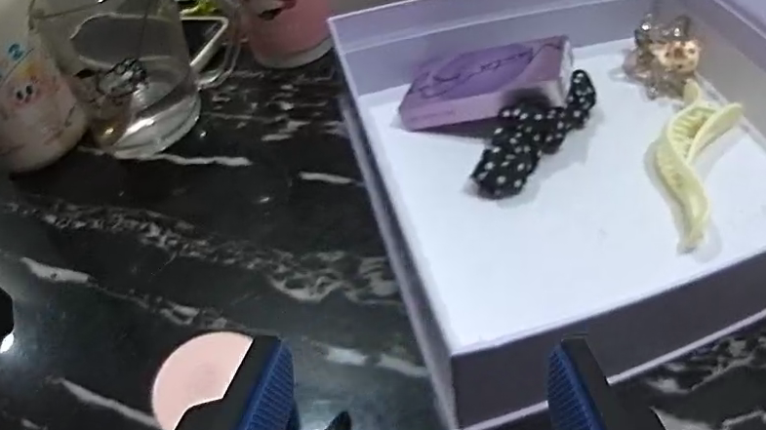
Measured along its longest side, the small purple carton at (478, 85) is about 9 cm.
